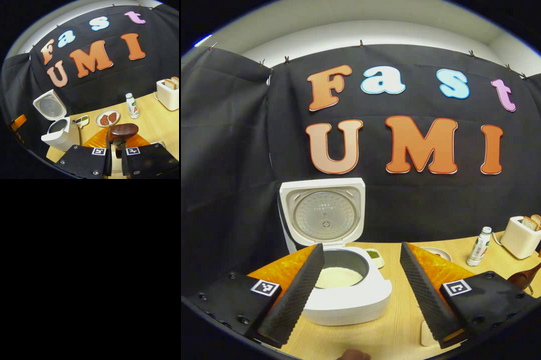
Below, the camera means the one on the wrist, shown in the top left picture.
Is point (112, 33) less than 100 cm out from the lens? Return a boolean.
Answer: true
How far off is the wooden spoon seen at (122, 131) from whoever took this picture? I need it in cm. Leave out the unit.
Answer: 6.7
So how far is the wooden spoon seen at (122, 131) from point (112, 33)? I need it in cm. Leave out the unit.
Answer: 77.3
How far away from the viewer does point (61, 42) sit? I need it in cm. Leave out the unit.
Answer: 70.5
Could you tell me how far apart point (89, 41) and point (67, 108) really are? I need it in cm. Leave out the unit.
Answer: 94.9
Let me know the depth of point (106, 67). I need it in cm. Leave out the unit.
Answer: 66.5
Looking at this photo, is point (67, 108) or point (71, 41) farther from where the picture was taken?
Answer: point (67, 108)
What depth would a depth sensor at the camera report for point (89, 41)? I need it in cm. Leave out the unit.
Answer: 61.6
